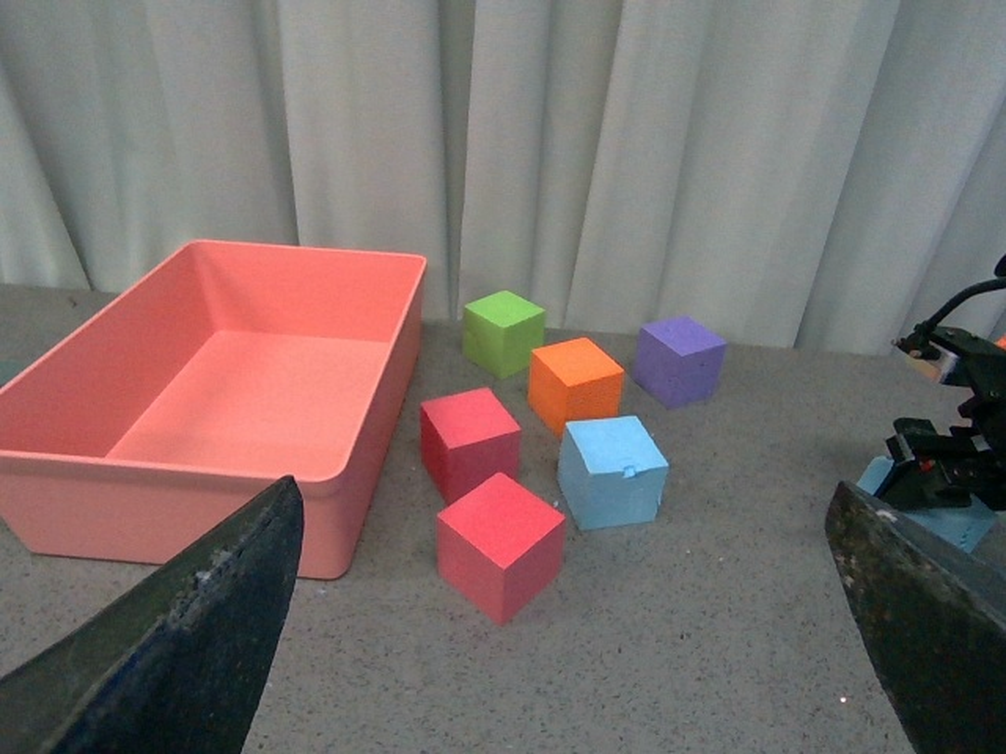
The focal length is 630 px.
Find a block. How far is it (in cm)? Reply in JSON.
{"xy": [500, 538], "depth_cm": 37.9}
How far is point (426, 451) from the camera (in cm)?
50.0
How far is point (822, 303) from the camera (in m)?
0.707
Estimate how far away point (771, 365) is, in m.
0.693
